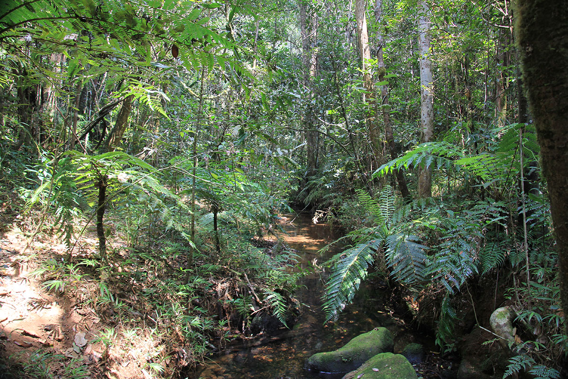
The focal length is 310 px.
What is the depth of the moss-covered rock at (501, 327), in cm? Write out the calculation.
Edges: (504, 306), (504, 347)
Physical size ≈ 37.2 cm
Size in pixels = 347 − 306 = 41 px
Distance = focal length × physical size ÷ size in pixels = 310 × 37.2 ÷ 41 = 281.3 cm
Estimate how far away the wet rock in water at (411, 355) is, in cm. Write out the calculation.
Edges: (401, 353), (424, 353)
Physical size ≈ 27.2 cm
Size in pixels = 424 − 401 = 23 px
Distance = focal length × physical size ÷ size in pixels = 310 × 27.2 ÷ 23 = 366.6 cm
